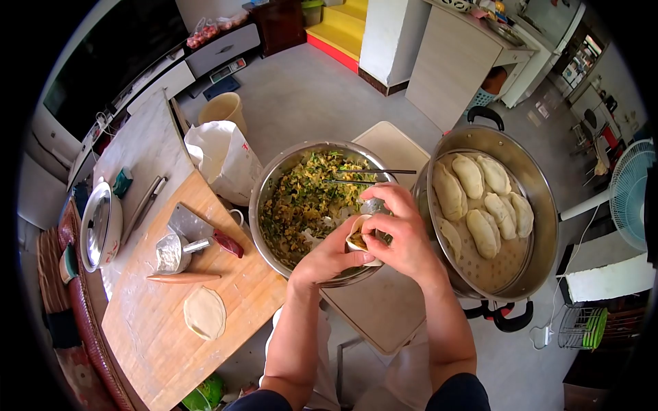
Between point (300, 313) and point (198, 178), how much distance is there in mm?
517

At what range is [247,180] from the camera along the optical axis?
0.723 meters

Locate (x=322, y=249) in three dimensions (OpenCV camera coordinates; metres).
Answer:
(-0.027, 0.052, 0.314)

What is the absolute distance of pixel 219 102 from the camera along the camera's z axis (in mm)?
888

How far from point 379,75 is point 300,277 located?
4.353ft

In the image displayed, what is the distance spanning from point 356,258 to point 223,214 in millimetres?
397

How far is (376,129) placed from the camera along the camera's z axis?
0.625m

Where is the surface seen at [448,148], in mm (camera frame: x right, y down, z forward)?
(237, -146, 407)

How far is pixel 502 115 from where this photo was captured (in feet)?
4.396

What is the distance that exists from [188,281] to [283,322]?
31.6 cm

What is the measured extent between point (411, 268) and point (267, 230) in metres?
0.322

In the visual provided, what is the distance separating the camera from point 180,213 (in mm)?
496

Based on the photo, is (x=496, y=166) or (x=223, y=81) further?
(x=223, y=81)

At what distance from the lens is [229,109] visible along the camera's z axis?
0.970 metres

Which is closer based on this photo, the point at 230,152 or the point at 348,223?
the point at 348,223

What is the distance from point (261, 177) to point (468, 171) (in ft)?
1.460

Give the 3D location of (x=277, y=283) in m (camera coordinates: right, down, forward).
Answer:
(-0.147, 0.157, 0.453)

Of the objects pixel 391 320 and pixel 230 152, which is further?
pixel 230 152

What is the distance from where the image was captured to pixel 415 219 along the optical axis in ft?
0.882

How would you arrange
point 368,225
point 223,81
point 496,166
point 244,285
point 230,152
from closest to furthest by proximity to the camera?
point 368,225 < point 496,166 < point 244,285 < point 230,152 < point 223,81

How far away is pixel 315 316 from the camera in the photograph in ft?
1.068

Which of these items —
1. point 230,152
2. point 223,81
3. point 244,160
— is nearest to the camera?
point 230,152

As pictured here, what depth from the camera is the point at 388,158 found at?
22.55 inches
